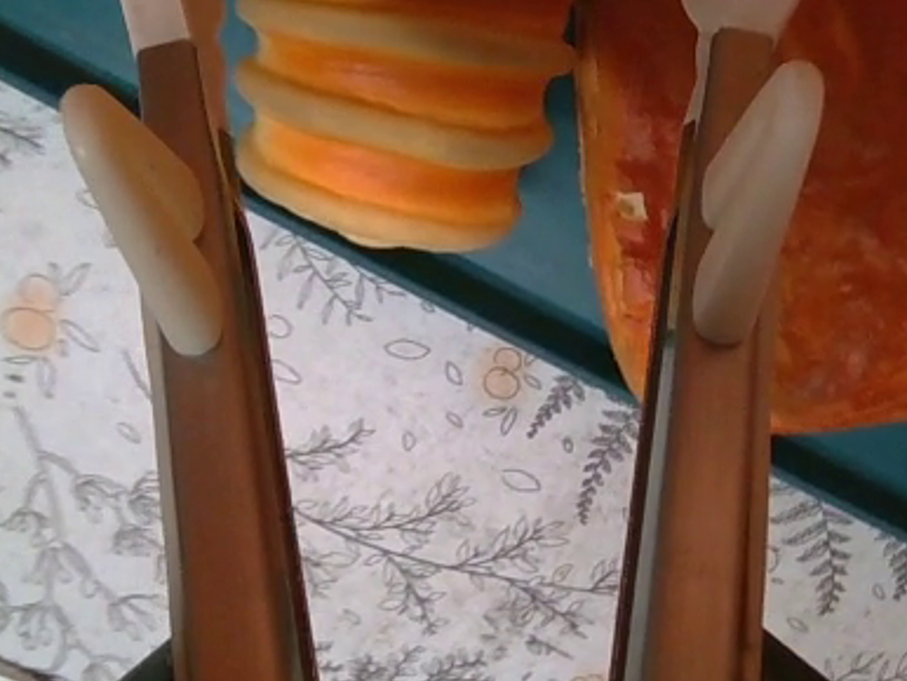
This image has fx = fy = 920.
Query: In the end effector's frame, what displacement reaches the reddish flat pastry at pixel (865, 243)? [cm] Roughly is fine. Reply in plain English.
Result: 7 cm to the right, 2 cm up and 8 cm forward, relative to the hand.
Query: I'd like to know the vertical offset, gripper frame, from my fingers' line to the ridged roll at pixel (421, 8). [cm] Roughly is fine. Reply in plain English.
Result: The ridged roll at pixel (421, 8) is 5 cm up.
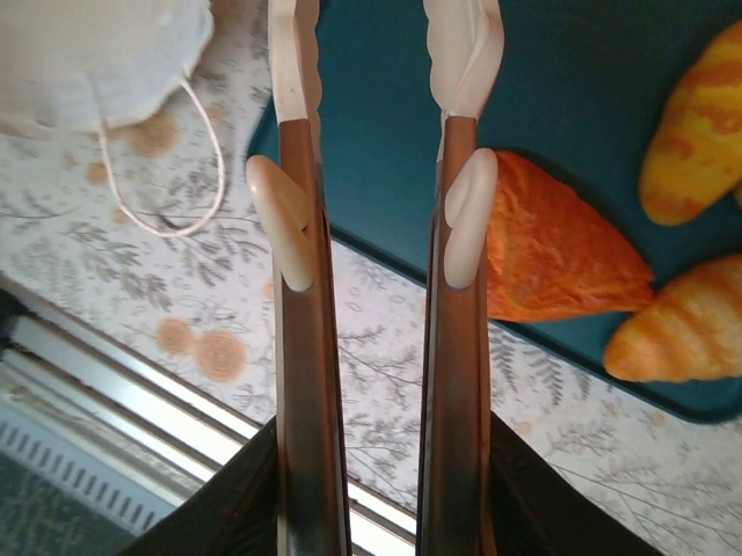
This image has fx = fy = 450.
Query: In the end effector's frame, what displacement reaches the striped yellow roll? [cm] Roughly is fine. Reply in plain English.
Result: 18 cm to the right, 3 cm up and 20 cm forward, relative to the hand.
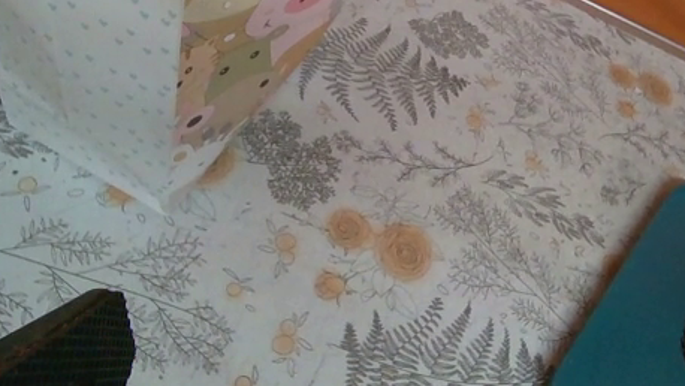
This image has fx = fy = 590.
Query: In the end effector's frame, what displacement reaches the tray at pixel (634, 358)? [cm] Roughly is fine. Reply in plain English.
Result: 16 cm to the right, 26 cm down and 22 cm forward, relative to the hand.
